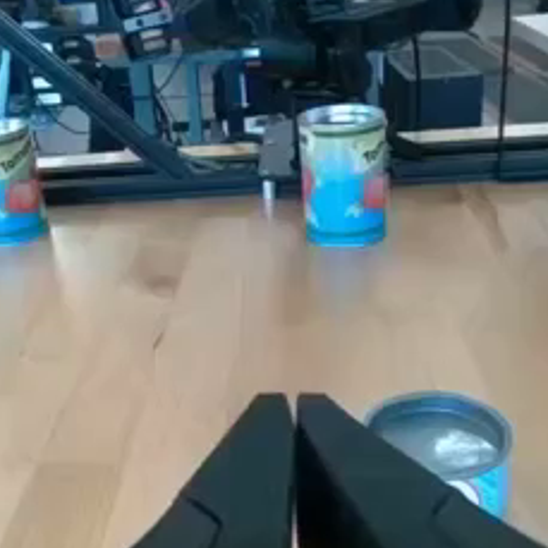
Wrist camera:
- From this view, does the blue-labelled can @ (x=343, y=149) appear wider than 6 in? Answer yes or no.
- no
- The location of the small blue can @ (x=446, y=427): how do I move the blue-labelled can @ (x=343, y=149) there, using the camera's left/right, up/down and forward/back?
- right by 0.4 in, down by 6.7 in, back by 9.2 in
